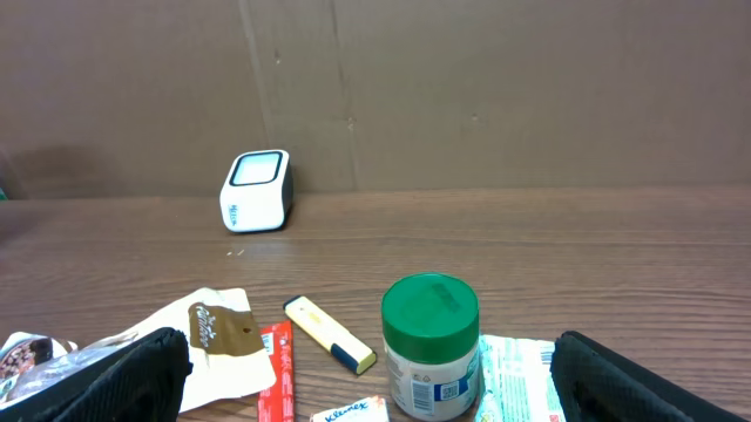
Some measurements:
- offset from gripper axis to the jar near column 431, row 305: Right 0.038 meters and down 0.091 meters.
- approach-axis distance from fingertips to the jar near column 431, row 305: 0.131 meters.
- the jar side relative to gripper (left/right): Right.
